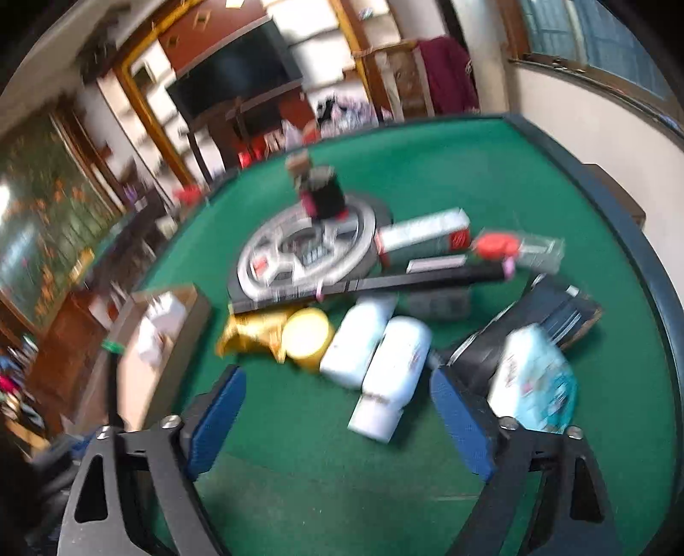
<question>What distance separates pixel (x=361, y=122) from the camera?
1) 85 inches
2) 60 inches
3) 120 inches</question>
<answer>2</answer>
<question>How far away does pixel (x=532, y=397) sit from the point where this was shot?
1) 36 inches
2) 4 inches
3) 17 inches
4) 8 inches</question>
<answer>2</answer>
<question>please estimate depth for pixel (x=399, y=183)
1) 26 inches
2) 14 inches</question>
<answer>2</answer>
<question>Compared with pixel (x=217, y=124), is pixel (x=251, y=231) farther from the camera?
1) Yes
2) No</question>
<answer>2</answer>
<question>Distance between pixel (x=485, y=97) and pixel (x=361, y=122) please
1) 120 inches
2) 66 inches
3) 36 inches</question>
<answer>3</answer>
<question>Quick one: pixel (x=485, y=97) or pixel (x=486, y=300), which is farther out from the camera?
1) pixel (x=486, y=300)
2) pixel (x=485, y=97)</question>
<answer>2</answer>
